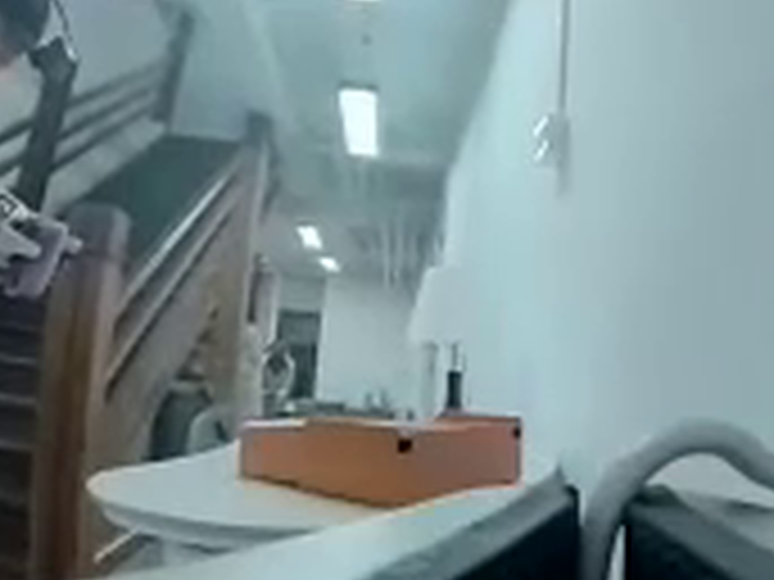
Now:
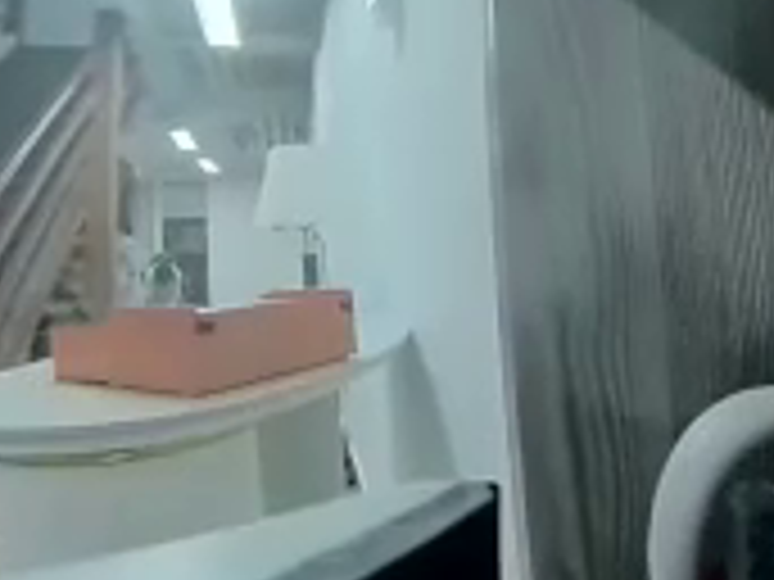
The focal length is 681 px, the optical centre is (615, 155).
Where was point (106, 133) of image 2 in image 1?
[246, 228]
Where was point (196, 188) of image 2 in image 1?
[315, 283]
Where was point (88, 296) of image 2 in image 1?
[211, 379]
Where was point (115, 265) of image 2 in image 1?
[240, 352]
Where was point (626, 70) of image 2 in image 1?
out of view
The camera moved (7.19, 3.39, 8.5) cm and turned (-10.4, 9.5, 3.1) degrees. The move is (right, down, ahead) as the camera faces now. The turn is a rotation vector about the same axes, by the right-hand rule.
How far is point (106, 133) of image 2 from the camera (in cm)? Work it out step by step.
Match in image 1: (246, 228)
Lens distortion: too large to triangulate
Depth by eye: about 359.8 cm
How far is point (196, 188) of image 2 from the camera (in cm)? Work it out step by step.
Match in image 1: (315, 283)
Lens distortion: too large to triangulate
Depth by eye: about 383.2 cm
